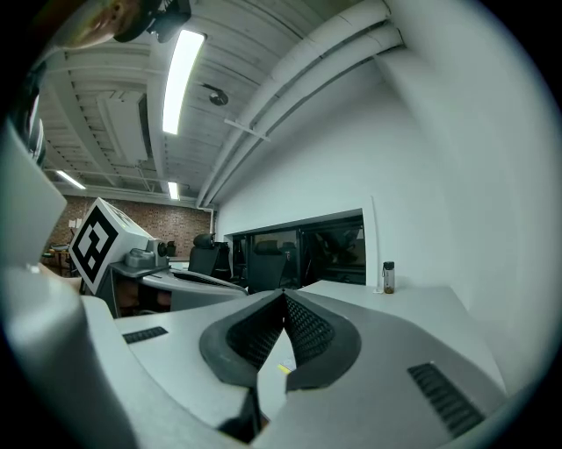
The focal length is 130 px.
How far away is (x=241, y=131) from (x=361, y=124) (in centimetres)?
130.9

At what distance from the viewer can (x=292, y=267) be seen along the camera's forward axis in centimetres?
186.5

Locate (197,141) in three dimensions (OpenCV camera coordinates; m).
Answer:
(-1.625, -1.593, 2.001)

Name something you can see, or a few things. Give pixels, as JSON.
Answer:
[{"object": "book", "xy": [284, 368]}]

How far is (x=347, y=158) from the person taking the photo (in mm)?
1075

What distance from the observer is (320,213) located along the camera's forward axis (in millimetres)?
1253

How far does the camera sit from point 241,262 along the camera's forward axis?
10.808 feet

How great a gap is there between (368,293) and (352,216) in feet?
2.503

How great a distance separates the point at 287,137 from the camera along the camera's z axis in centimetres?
177.6

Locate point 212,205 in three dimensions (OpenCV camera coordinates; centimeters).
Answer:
(-240.6, -69.6, 420.7)

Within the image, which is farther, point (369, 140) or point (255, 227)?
point (255, 227)

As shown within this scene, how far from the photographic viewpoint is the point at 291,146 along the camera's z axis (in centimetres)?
167.9

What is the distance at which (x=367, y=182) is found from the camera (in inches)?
36.79

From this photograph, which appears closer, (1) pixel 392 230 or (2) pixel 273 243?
(1) pixel 392 230

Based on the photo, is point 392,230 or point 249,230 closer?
point 392,230

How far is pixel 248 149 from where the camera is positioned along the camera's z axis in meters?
1.716

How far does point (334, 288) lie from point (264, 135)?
175.8cm

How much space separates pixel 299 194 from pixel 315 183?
24.3 cm
